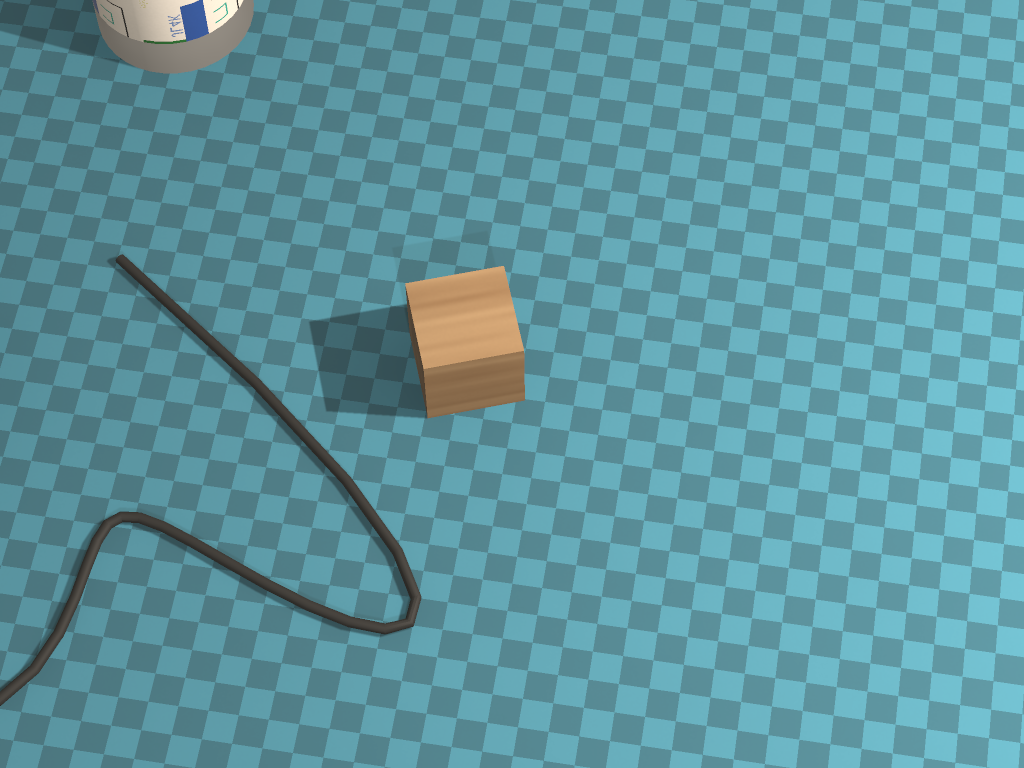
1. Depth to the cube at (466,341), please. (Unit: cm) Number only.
71.1
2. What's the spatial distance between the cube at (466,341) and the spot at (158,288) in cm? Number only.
10.0
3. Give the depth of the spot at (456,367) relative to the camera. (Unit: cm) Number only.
71.0
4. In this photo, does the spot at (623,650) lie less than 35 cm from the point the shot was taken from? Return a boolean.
false
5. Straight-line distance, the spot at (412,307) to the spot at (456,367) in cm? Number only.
2.2
